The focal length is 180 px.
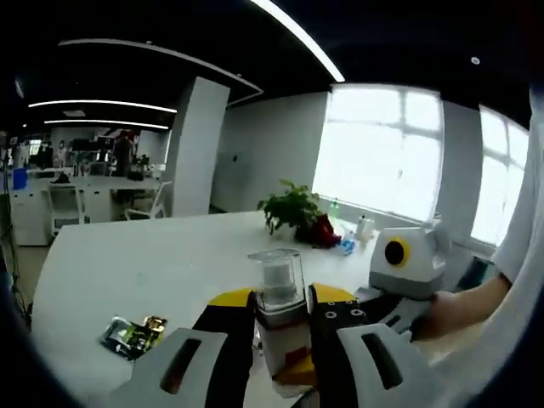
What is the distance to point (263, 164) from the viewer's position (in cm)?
311.0

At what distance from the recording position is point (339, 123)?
233.5 cm

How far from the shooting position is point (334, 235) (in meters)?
1.064

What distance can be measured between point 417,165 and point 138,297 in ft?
8.819

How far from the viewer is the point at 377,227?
80.57 inches

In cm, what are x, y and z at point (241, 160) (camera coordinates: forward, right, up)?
(342.3, -66.7, 85.9)

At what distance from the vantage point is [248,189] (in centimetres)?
332.5

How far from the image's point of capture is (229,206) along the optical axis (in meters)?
3.662

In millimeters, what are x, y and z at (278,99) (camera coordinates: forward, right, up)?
(2934, 47, 1922)

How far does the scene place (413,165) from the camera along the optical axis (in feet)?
5.737

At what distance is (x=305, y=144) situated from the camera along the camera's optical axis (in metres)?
2.649

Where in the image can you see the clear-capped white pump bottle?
[282, 319]

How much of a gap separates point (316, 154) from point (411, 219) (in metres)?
1.637

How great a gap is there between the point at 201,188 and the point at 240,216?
1.840 metres

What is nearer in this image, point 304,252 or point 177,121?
point 304,252

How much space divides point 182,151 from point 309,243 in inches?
96.04

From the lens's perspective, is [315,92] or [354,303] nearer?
[354,303]

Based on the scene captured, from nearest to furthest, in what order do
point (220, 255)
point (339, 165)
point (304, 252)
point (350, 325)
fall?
1. point (350, 325)
2. point (220, 255)
3. point (304, 252)
4. point (339, 165)
